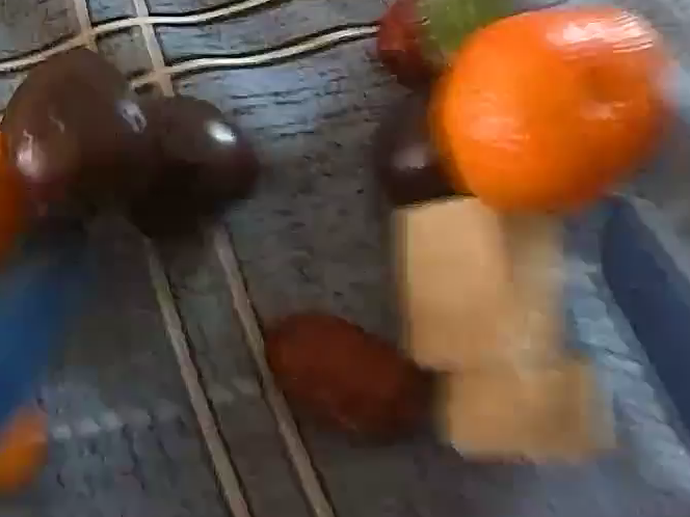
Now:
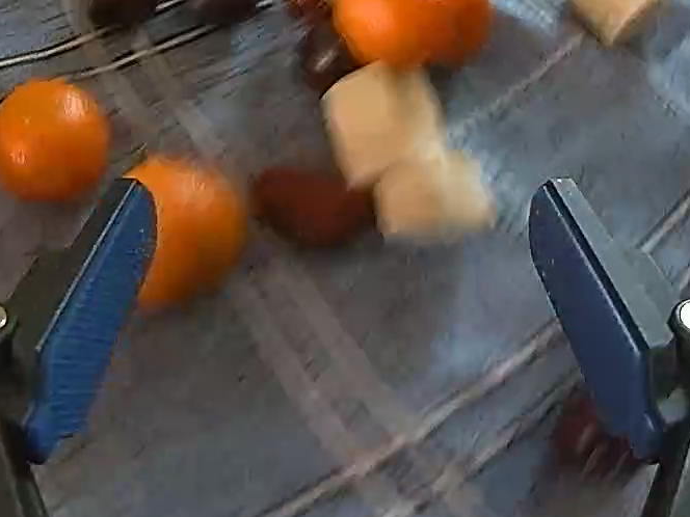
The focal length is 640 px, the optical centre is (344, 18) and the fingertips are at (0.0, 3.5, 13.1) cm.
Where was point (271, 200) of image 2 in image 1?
[287, 365]
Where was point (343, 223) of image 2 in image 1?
[385, 417]
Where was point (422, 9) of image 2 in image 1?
[580, 139]
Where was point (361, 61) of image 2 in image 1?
[462, 189]
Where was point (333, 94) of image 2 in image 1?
[411, 220]
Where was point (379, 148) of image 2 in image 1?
[461, 334]
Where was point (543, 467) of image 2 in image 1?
out of view
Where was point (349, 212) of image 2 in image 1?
[399, 416]
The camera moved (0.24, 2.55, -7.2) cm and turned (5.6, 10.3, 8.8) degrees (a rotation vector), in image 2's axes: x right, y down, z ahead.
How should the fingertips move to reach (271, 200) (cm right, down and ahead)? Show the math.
In image 1: (287, 365)
Lens distortion: too large to triangulate
Depth ≈ 16.4 cm
Right of the camera = (x - centre x) · depth / focal length = (271 - 344) · 16.4 / 640 = -1.9 cm
Down from the camera = (y - centre y) · depth / focal length = (200 - 18) · 16.4 / 640 = 4.7 cm
Offset = (right, down, depth) - fingertips = (-1.9, 4.7, 16.4) - (0.0, 3.5, 13.1) = (-1.9, 1.2, 3.3) cm
Between the fingers? no
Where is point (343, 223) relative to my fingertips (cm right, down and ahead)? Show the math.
In image 1: (385, 417)
Lens distortion: too large to triangulate
Depth ≈ 16.2 cm
Right of the camera ≈ 0.0 cm
Down from the camera ≈ 5.4 cm
Offset = (right, down, depth) - fingertips = (0.0, 5.4, 16.2) - (0.0, 3.5, 13.1) = (0.0, 1.9, 3.1) cm
Between the fingers? no
